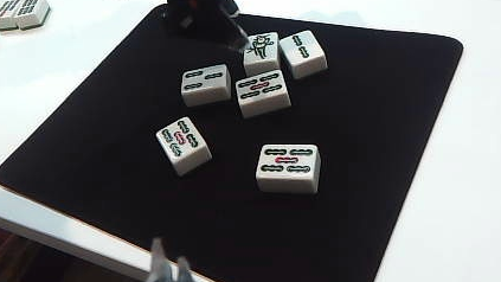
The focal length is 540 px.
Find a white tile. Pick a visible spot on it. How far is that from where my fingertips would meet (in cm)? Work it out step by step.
Where the fingertips would meet: pixel (172, 275), depth ≈ 9.6 cm
White tile: pixel (185, 147), depth ≈ 44.4 cm
Forward = object depth − fingertip depth = 44.4 − 9.6 = 34.8 cm
Right of the fingertips ≈ -2.2 cm
Down from the fingertips ≈ 3.0 cm
Straight-line distance = √(forward² + right² + down²) = √(34.8² + (-2.2)² + 3.0²) = 35.0 cm
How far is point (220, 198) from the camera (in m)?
0.42
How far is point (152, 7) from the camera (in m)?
0.68
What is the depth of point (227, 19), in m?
0.47
